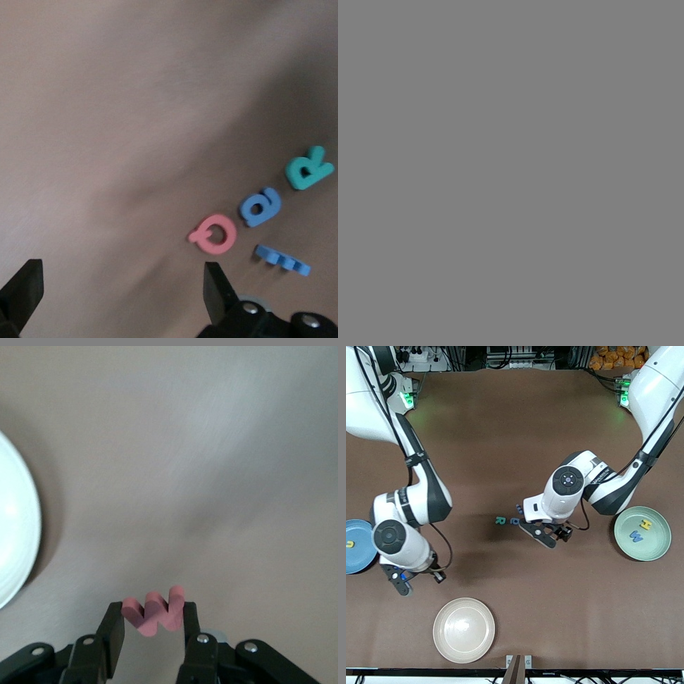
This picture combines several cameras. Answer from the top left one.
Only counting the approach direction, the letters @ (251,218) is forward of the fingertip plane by 6 cm.
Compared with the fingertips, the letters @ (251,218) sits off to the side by 10 cm right.
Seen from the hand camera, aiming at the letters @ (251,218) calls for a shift up.
